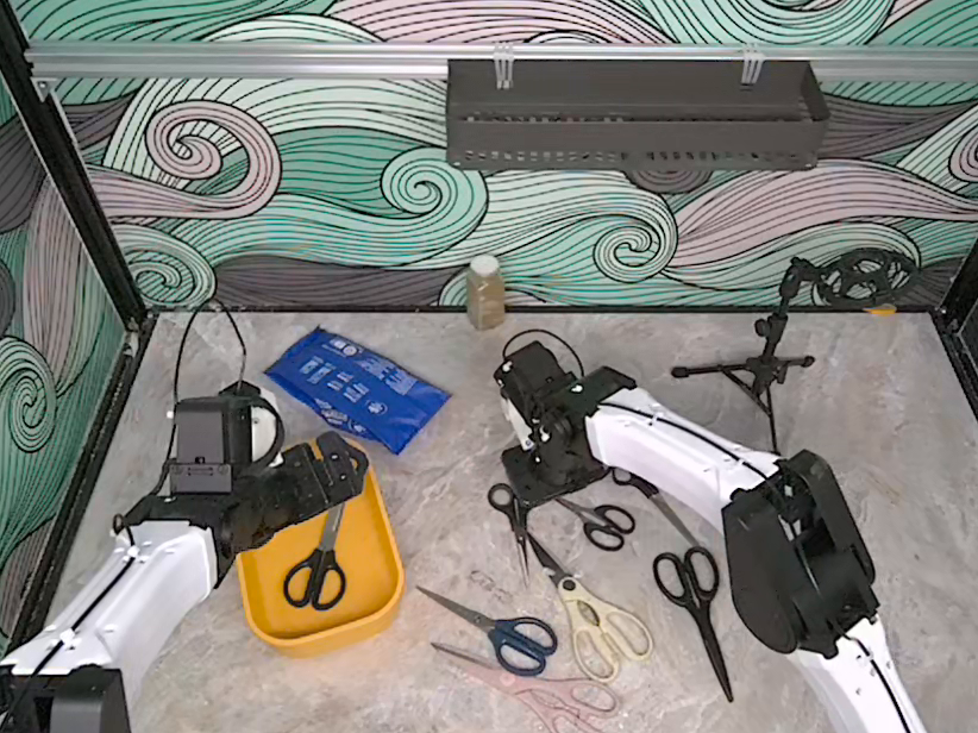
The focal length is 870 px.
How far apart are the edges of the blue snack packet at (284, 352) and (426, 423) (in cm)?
22.2
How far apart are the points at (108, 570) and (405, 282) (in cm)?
73.1
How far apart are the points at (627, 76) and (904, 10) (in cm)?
30.8
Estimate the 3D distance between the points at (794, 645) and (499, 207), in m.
0.708
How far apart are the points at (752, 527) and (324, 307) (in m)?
0.836
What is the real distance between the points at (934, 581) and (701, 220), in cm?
53.2
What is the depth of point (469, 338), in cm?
121.7
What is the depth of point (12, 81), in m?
0.977
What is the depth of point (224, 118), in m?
1.053
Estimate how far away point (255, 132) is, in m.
1.069
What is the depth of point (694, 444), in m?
0.694
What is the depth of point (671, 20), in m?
0.956
